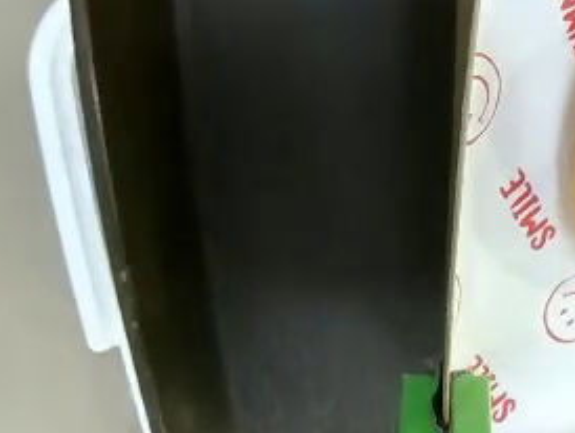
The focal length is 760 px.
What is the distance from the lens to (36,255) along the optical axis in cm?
38.6

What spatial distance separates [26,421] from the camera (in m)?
0.420

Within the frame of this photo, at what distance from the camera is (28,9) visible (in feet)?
1.121

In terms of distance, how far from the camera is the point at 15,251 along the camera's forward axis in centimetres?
38.4
